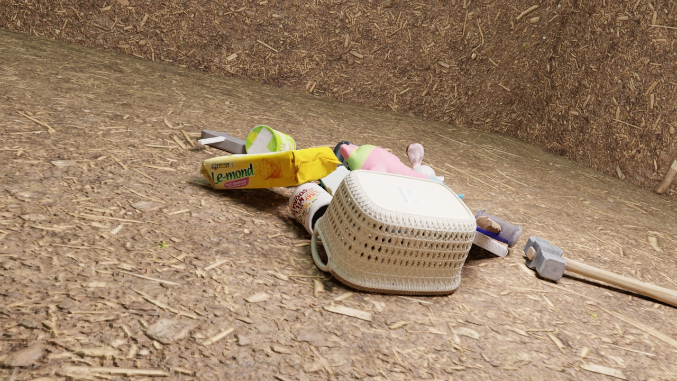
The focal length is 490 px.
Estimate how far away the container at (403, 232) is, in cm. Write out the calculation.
Edge pixels: (312, 232), (475, 232)
True span ≈ 25.9 cm
Apparent span = 475 - 312 = 163 px
Depth = focal length × true span / apparent span = 490 × 25.9 / 163 = 77.9 cm
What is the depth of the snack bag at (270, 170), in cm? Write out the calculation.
Edge pixels: (201, 173), (339, 161)
True span ≈ 27.4 cm
Apparent span = √((339 - 201)² + (173 - 161)²) = 139 px
Depth = focal length × true span / apparent span = 490 × 27.4 / 139 = 96.6 cm
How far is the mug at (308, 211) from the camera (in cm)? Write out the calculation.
Edge pixels: (319, 185), (298, 222)
True span ≈ 7.6 cm
Apparent span = √((319 - 298)² + (222 - 185)²) = 43 px
Depth = focal length × true span / apparent span = 490 × 7.6 / 43 = 86.6 cm
